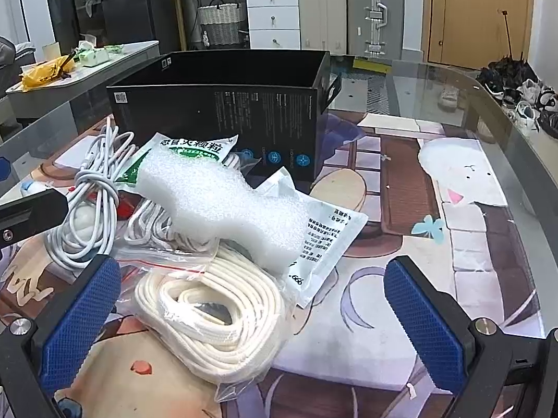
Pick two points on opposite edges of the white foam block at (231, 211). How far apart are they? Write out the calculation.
Real span ≈ 9.1 cm
Edges: (138, 171), (303, 243)
Apparent span = sqrt((303 - 138)^2 + (243 - 171)^2) = 180 px
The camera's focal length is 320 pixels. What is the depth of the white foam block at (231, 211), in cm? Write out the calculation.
Depth = focal length * real span / apparent span = 320 * 9.1 / 180 = 16.2 cm
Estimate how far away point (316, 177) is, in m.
0.246
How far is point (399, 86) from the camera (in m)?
0.495
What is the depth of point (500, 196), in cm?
20.6
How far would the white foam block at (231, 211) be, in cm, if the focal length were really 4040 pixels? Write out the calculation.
Depth = focal length * real span / apparent span = 4040 * 9.1 / 180 = 204.2 cm
